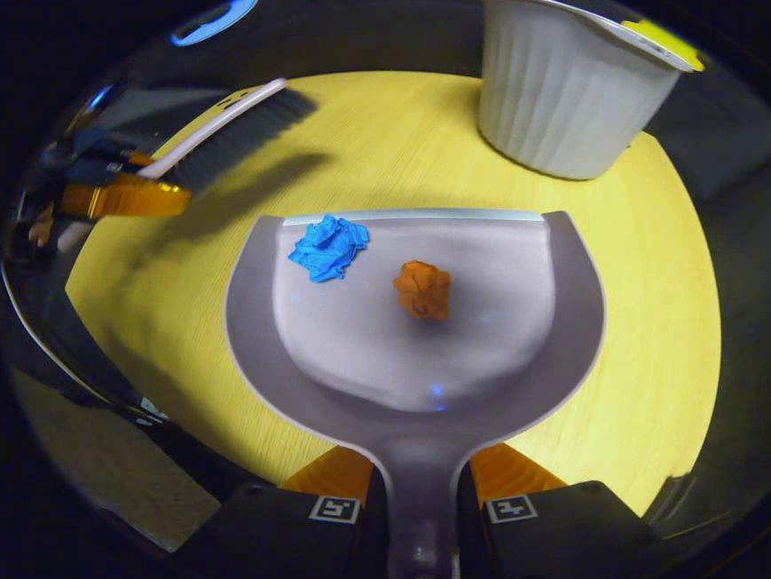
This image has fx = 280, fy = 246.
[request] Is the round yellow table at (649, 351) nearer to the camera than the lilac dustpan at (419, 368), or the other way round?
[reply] The lilac dustpan.
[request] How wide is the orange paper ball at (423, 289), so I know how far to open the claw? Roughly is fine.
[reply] 33 mm.
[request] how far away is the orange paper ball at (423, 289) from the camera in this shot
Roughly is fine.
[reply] 172 mm.
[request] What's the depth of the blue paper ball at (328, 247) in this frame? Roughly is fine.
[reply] 174 mm.
